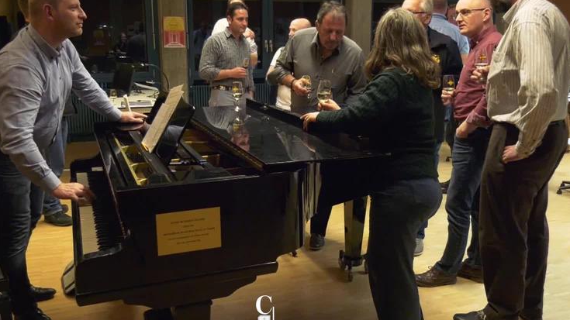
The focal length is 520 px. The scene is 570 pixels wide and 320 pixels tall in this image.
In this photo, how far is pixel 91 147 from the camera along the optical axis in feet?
21.3

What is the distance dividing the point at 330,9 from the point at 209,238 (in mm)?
1959

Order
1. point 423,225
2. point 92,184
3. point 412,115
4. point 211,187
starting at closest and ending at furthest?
point 211,187
point 412,115
point 92,184
point 423,225

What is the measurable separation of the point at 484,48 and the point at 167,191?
2.10 meters

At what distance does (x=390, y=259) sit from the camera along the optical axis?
7.10ft

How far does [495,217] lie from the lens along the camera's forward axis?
2471 millimetres

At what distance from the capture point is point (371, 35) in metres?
7.45

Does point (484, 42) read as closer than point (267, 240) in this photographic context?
No

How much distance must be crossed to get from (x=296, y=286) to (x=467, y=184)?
45.3 inches

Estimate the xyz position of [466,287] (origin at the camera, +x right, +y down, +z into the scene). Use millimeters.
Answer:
(1071, 757, 3132)

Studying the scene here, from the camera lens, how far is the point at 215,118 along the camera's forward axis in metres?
2.72

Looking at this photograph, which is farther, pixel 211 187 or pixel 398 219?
pixel 398 219

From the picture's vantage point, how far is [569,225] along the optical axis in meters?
4.21

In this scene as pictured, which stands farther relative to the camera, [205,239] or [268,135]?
[268,135]

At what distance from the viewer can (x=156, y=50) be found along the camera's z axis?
265 inches

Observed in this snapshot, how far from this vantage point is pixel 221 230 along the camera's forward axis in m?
1.70

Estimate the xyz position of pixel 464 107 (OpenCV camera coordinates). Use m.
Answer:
(1.05, -0.31, 3.10)

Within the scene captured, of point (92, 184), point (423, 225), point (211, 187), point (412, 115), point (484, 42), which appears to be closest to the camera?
point (211, 187)

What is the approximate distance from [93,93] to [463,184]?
209 centimetres

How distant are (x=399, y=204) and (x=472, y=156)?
1019mm

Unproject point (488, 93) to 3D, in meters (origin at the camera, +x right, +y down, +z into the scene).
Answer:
(0.94, -0.31, 2.43)

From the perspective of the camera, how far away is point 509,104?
2345 millimetres

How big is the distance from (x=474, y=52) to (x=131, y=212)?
2220 mm
